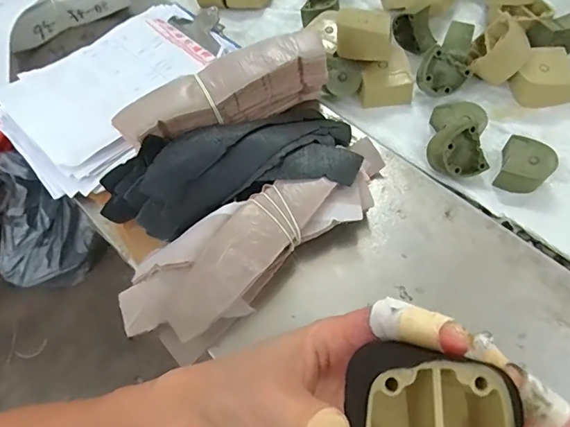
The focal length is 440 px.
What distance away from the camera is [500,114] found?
437 millimetres

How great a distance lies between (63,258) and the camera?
3.598 ft

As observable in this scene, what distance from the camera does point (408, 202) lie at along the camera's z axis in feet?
1.220

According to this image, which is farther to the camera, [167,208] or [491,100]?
[491,100]

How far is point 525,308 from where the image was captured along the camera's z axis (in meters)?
0.320

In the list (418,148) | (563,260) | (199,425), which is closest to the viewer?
(199,425)

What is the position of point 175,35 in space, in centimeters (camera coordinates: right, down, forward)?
(-12.0, -19.5, 48.0)

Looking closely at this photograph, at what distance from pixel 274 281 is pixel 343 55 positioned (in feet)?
0.761

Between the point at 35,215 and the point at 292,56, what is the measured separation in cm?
98.4

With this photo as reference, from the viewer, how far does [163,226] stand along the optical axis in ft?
1.160

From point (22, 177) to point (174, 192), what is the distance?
0.966m

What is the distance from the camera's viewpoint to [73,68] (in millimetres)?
458

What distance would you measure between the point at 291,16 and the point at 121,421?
461 millimetres

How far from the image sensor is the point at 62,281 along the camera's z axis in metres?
1.123

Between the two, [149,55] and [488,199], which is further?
[149,55]

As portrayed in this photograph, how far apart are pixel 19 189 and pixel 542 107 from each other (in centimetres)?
114.6

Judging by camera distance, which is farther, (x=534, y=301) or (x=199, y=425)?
(x=534, y=301)

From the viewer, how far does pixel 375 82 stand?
0.444 m

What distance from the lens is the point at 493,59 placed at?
0.423 m

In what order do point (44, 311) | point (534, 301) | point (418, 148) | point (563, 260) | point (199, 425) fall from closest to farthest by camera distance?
point (199, 425) → point (534, 301) → point (563, 260) → point (418, 148) → point (44, 311)

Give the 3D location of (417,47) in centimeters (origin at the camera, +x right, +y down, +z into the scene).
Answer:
(14.6, -18.3, 48.4)

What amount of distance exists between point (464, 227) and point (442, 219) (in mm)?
18

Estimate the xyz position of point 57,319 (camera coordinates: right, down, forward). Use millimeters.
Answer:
(-578, 269, 1117)
